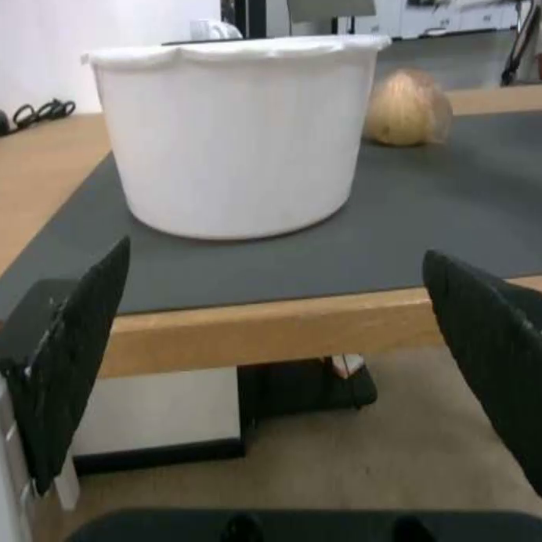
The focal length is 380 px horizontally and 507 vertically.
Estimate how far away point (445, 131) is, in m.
0.447
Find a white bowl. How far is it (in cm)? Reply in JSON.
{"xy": [236, 135], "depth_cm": 22.9}
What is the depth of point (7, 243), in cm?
29.6
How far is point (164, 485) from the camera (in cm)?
105.6
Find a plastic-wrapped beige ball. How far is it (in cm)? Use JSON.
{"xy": [409, 113], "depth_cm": 42.8}
